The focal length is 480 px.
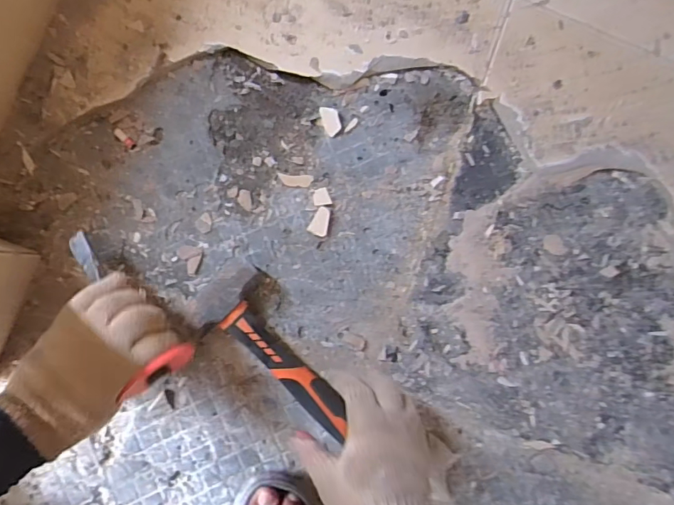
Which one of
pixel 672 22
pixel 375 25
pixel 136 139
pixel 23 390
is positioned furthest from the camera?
pixel 672 22

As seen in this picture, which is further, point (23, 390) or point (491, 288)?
point (491, 288)

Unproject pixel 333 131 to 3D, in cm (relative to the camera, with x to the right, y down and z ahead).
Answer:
(-0.7, -14.3, 56.3)

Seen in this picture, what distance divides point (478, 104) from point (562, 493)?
1.544ft

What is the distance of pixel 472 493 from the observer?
58.7 centimetres

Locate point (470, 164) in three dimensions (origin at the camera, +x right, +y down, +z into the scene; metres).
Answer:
(0.158, -0.108, 0.602)

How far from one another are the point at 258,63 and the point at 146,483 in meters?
0.492

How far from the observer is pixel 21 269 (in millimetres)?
442

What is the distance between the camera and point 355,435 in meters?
0.441

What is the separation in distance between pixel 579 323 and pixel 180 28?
58.6 centimetres

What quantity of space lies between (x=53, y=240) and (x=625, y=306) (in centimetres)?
67.9

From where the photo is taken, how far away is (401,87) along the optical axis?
587mm

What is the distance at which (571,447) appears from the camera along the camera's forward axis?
614mm

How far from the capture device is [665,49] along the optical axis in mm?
639

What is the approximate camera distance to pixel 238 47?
1.774 ft

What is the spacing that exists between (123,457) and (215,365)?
0.140 meters

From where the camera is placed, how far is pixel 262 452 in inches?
21.23

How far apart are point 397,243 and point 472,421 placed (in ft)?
0.736

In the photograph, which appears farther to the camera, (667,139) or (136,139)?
(667,139)

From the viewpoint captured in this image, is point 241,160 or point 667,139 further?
point 667,139

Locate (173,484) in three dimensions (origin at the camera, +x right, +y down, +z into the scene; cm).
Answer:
(-18.2, 25.4, 51.9)

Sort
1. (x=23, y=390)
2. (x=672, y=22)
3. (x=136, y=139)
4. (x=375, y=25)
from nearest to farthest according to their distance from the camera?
1. (x=23, y=390)
2. (x=136, y=139)
3. (x=375, y=25)
4. (x=672, y=22)

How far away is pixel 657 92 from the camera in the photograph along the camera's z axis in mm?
616
